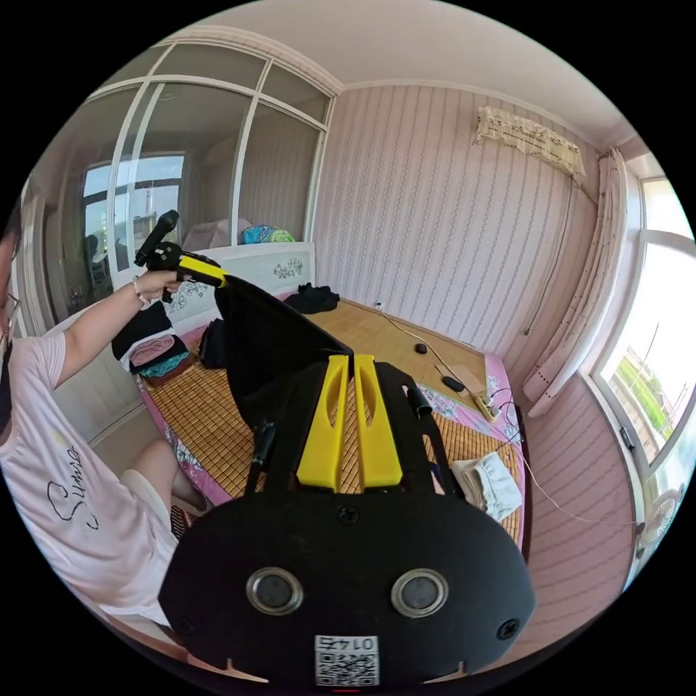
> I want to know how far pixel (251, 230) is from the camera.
1.64m.
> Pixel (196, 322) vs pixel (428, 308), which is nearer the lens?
Pixel (196, 322).
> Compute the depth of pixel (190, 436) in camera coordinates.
0.66m.
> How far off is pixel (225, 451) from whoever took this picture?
0.66m.
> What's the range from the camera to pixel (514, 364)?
1.63m.
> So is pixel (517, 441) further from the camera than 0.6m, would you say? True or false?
True.
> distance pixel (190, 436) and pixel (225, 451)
0.18m.
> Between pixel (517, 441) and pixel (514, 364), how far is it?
1.09m.
